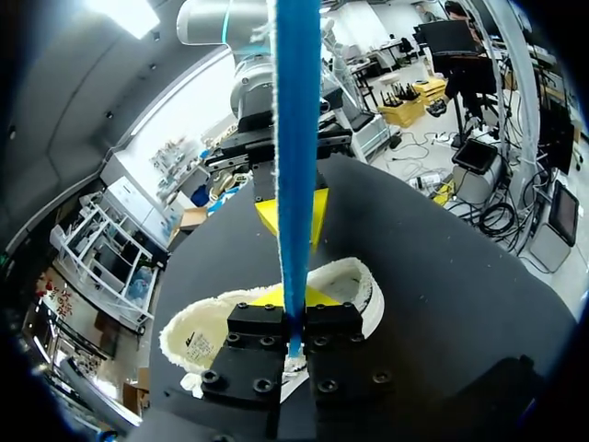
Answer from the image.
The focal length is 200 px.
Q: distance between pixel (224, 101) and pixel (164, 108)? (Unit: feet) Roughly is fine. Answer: About 5 feet
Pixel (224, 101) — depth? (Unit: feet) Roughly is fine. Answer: About 12 feet
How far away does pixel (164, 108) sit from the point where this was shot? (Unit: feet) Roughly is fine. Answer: About 11 feet
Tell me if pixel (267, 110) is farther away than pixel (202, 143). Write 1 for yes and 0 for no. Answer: 0
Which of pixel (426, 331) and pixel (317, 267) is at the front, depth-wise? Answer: Pixel (426, 331)
